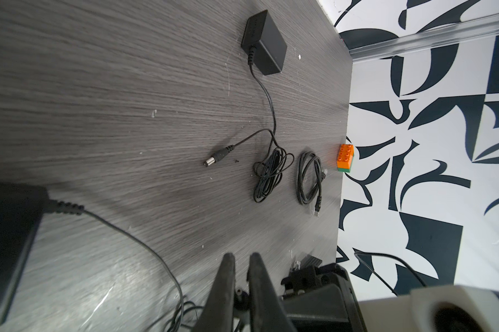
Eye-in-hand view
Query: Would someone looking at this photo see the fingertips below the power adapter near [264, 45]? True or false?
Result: True.
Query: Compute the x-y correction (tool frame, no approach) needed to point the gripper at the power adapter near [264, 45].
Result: 2.7 cm right and 9.9 cm up should do it.
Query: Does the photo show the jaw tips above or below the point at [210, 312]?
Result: In the photo, the jaw tips are above the point at [210, 312].
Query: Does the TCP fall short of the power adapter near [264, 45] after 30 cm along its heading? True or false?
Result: False.
